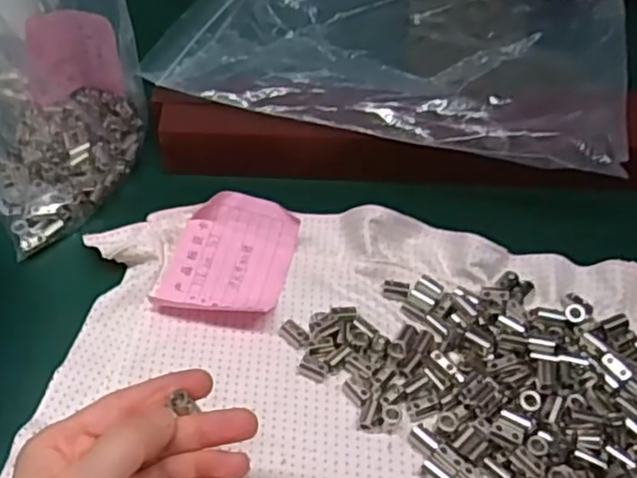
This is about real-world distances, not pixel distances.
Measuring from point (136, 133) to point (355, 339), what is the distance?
0.210 metres

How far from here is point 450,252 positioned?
39.8 cm

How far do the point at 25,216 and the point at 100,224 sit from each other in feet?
0.162

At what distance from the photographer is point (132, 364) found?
1.112 feet

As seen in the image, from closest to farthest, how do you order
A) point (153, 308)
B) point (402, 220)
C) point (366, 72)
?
point (153, 308) < point (402, 220) < point (366, 72)

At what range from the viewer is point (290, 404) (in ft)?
1.097

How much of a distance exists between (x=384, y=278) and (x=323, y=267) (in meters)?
0.036

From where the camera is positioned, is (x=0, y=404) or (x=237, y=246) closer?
(x=0, y=404)

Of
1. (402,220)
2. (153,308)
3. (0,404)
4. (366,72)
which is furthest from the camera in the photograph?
(366,72)

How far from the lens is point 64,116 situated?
43.8cm

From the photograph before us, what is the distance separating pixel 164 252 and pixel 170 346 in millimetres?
58

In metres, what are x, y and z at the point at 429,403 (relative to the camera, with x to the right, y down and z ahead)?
(0.055, 0.083, 0.335)

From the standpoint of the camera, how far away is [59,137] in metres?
0.428

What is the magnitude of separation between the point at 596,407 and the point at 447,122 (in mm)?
181

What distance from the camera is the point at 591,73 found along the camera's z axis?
44.1 centimetres

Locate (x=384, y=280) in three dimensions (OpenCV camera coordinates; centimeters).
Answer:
(3.7, 2.4, 38.5)

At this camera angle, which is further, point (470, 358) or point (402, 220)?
point (402, 220)

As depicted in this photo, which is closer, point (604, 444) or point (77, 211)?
point (604, 444)

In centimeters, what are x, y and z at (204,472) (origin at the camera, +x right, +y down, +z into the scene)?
(-4.4, 9.0, 24.6)

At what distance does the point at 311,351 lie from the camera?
1.147ft

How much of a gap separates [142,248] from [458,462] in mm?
202

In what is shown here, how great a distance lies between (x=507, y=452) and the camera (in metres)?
0.318

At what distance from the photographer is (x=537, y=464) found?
31.1 cm
